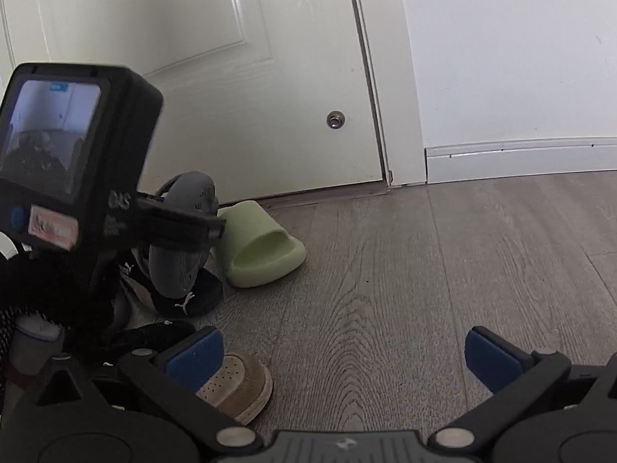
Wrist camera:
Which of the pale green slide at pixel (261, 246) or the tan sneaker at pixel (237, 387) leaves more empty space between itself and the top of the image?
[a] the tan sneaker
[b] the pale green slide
a
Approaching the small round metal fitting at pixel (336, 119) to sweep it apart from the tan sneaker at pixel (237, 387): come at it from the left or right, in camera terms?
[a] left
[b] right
a
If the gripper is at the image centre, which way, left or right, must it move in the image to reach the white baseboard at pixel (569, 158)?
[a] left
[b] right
b
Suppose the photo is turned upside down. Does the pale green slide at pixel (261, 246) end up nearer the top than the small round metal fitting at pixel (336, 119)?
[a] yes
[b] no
a
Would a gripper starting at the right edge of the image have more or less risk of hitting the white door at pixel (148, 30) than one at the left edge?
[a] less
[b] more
a
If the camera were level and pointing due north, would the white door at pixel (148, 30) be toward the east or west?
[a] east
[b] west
b
